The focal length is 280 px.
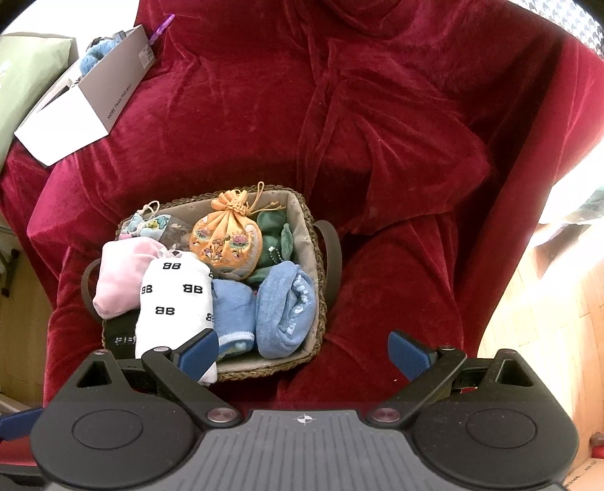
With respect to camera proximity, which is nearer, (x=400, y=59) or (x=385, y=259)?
(x=385, y=259)

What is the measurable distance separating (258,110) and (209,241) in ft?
0.632

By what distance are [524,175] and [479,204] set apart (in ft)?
0.241

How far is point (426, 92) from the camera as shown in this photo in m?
0.314

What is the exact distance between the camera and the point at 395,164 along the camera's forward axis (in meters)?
0.267

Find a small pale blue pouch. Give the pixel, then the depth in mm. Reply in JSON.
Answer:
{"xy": [149, 223], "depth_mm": 284}

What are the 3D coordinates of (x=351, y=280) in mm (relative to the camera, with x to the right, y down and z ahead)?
(46, 15, 257)

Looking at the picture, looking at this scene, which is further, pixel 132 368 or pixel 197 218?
pixel 197 218

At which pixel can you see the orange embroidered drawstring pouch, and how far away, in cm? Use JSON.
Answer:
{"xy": [227, 240], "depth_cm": 26.3}

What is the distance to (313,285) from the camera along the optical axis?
0.798 feet

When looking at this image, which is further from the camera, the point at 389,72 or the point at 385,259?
the point at 389,72

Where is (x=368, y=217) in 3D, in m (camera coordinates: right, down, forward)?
(0.066, -0.045, 0.266)

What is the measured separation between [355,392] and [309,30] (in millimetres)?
560

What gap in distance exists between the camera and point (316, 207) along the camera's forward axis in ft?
0.961

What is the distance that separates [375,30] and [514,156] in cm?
36.4

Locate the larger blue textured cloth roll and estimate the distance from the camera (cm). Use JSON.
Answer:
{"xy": [287, 310], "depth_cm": 22.6}

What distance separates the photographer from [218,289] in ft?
0.831

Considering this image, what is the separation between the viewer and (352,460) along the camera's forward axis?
0.042 m

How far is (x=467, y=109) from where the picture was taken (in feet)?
0.905

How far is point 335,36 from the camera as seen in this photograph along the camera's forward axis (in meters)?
0.393

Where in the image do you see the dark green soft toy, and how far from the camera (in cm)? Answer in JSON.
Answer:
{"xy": [274, 236], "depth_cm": 31.2}
